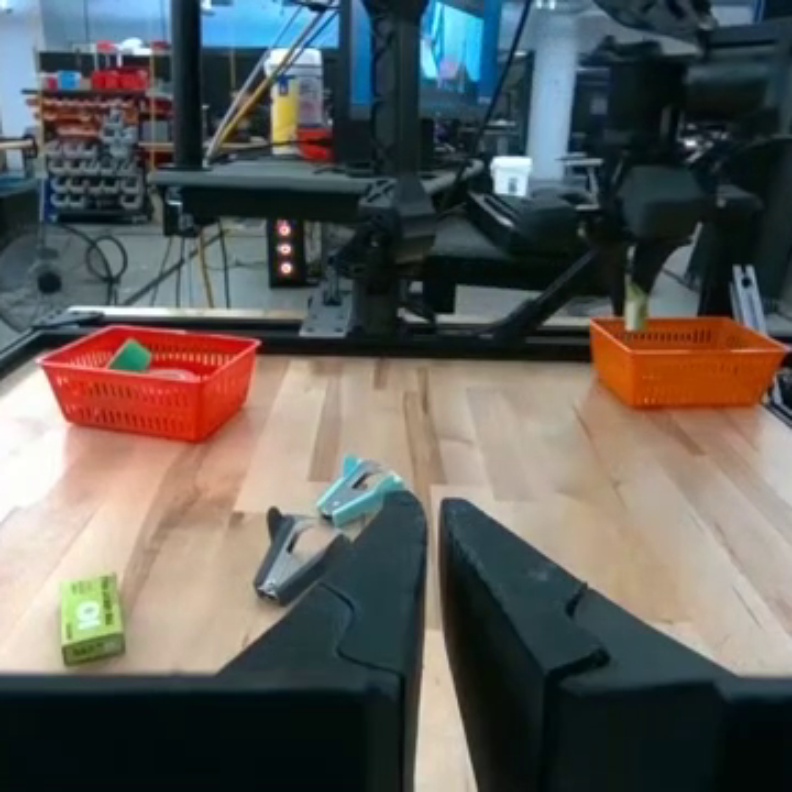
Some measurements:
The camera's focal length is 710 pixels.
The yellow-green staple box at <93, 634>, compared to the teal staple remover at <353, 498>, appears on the left side in the image.
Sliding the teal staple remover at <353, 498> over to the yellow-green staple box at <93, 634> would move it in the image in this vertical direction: down.
